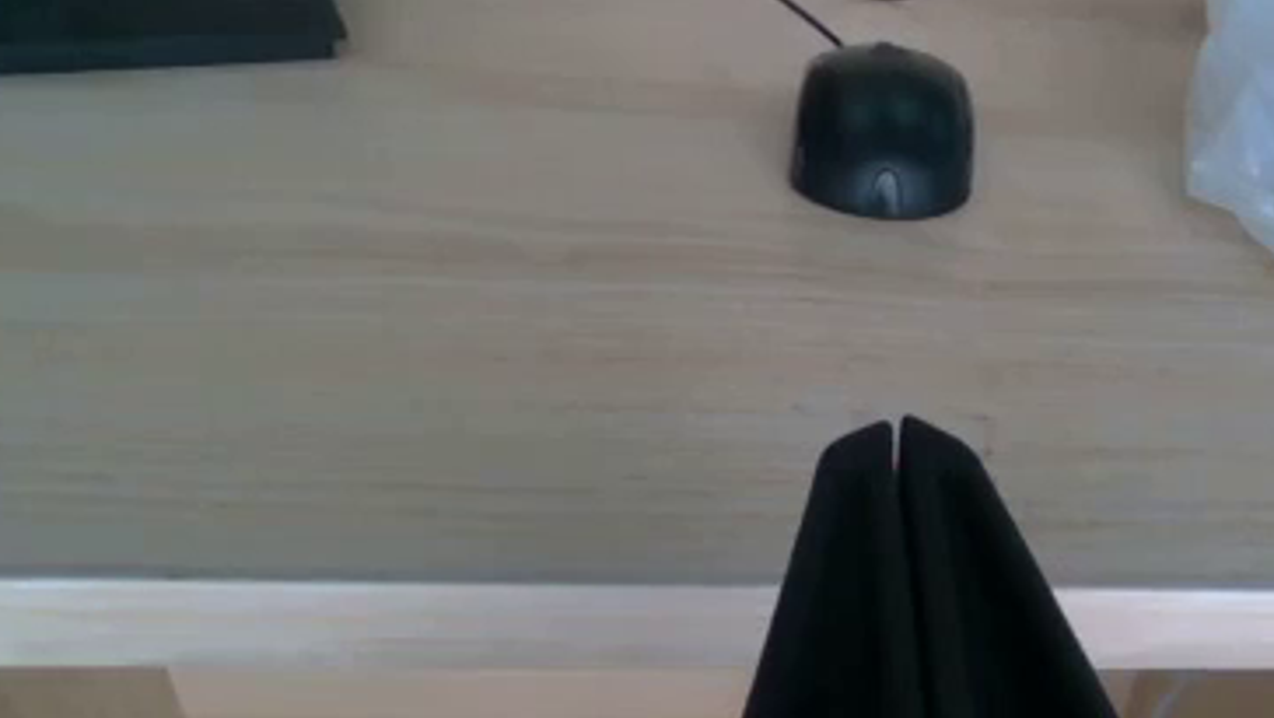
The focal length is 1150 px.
### To spot the mouse near the end of an edge-to-edge sweep of the photo, should the sweep begin at the right or left edge?
(1) right (2) left
2

### Where would the mouse land, bottom or top, once the image is given a quarter-turn counterclockwise?
(1) top (2) bottom
1

